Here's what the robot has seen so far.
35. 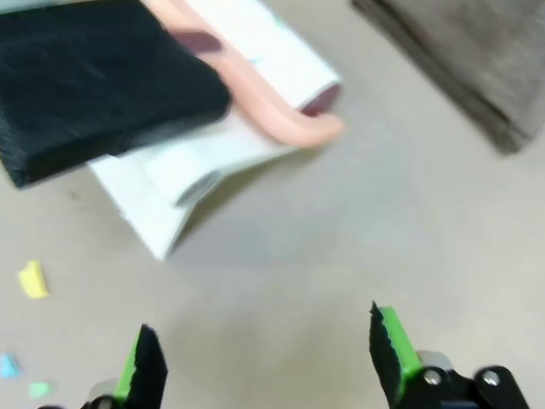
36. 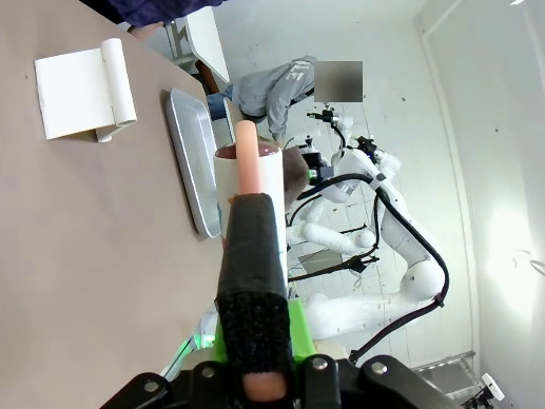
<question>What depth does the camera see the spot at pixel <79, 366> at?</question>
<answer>35.0 cm.</answer>
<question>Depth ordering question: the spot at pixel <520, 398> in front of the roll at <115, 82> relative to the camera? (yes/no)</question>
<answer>No.</answer>
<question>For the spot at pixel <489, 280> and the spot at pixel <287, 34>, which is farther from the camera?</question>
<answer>The spot at pixel <287, 34>.</answer>
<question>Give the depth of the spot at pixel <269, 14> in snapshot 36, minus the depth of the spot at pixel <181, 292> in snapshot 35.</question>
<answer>317.3 cm.</answer>
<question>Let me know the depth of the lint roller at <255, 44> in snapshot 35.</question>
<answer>18.0 cm.</answer>
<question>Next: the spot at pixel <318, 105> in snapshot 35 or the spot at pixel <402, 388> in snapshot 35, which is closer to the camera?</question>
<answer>The spot at pixel <402, 388> in snapshot 35.</answer>
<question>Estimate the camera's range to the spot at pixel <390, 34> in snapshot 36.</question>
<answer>372.5 cm.</answer>
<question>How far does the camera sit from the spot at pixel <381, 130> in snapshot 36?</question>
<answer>385.0 cm.</answer>
